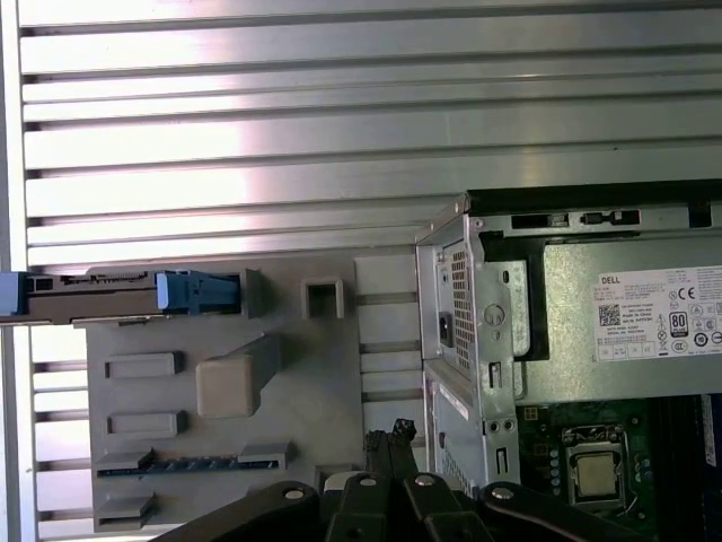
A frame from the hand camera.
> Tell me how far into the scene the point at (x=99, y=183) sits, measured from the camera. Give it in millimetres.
366
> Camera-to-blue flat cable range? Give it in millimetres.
Not found.
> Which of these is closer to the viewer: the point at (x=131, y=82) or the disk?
disk
